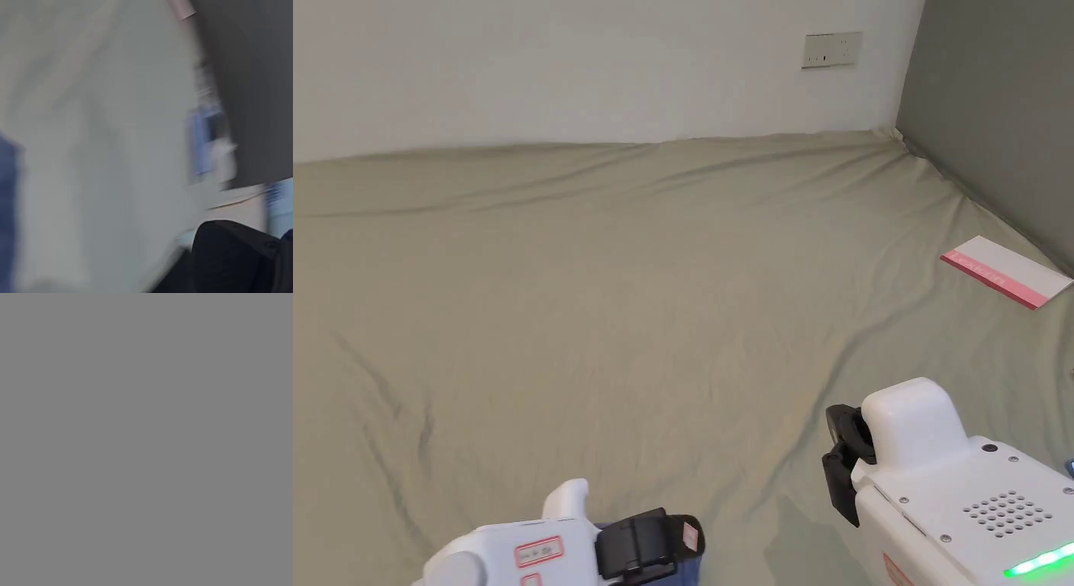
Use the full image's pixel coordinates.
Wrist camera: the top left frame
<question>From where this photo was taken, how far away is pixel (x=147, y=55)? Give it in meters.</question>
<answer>0.477 meters</answer>
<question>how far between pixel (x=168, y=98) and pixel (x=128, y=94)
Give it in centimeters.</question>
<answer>18.7 centimeters</answer>
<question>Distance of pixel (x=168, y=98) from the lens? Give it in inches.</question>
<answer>21.4 inches</answer>
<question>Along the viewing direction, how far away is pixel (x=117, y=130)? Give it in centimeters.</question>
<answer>32.8 centimeters</answer>
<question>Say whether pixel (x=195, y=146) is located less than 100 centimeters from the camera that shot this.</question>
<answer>Yep</answer>
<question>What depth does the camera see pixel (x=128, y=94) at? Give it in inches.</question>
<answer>14.7 inches</answer>
